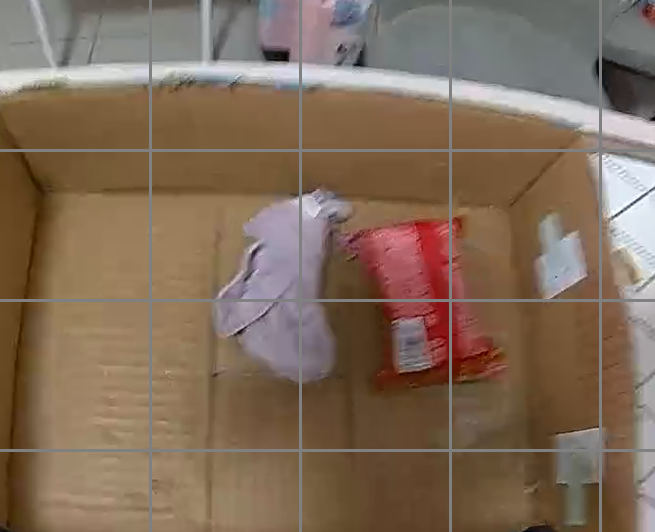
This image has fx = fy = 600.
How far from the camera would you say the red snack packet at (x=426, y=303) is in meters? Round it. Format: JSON {"answer_m": 0.34}
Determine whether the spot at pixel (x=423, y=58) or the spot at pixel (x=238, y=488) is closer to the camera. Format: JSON {"answer": "spot at pixel (x=238, y=488)"}
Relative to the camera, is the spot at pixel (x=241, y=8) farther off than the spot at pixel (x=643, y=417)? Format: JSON {"answer": true}
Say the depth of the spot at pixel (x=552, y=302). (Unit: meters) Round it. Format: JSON {"answer_m": 0.35}
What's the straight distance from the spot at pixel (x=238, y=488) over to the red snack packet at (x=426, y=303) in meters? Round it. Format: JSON {"answer_m": 0.15}
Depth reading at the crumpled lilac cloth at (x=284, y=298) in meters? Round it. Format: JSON {"answer_m": 0.32}
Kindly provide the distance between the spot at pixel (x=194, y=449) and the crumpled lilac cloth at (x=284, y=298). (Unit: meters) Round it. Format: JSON {"answer_m": 0.10}
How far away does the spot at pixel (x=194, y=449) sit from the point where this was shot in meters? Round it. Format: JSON {"answer_m": 0.32}
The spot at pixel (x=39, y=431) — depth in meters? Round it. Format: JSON {"answer_m": 0.31}
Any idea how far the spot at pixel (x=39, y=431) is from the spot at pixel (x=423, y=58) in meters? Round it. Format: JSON {"answer_m": 0.72}
